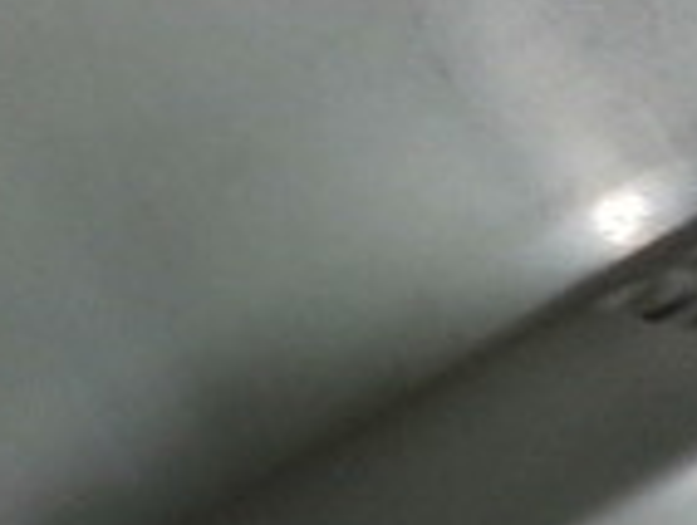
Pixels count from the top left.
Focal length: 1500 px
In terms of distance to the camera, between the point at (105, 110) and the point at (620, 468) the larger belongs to the point at (105, 110).
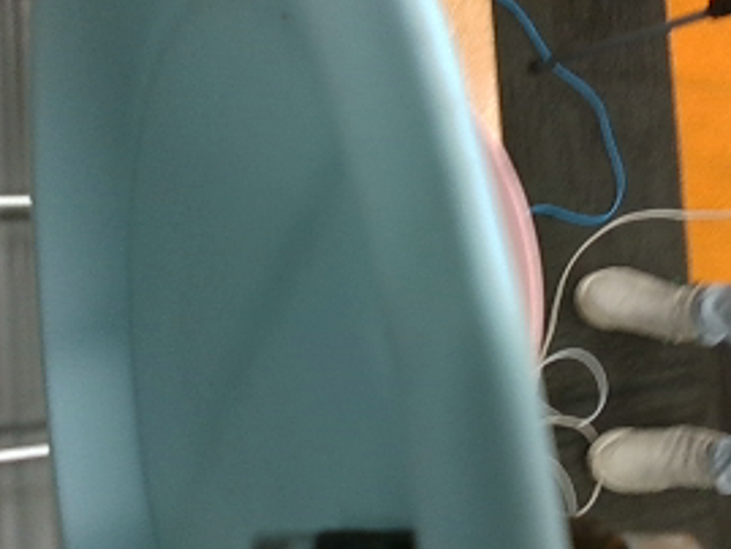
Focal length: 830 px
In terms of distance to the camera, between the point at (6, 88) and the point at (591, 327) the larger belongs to the point at (591, 327).
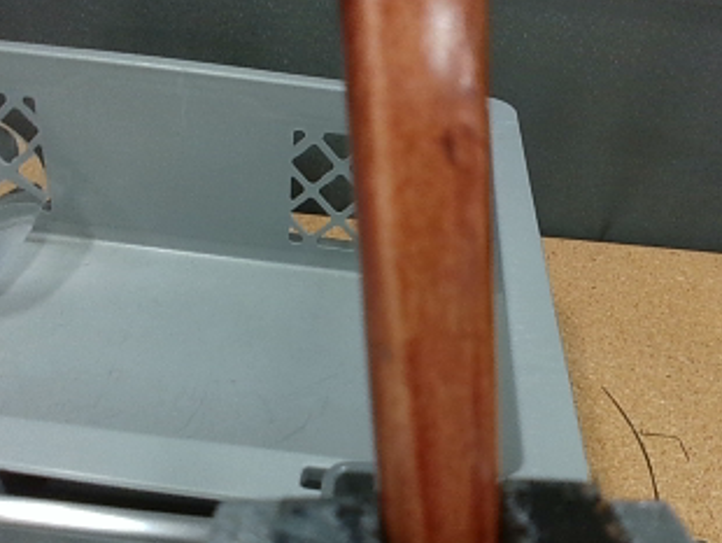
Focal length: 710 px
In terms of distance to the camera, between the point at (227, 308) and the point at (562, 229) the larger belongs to the point at (562, 229).
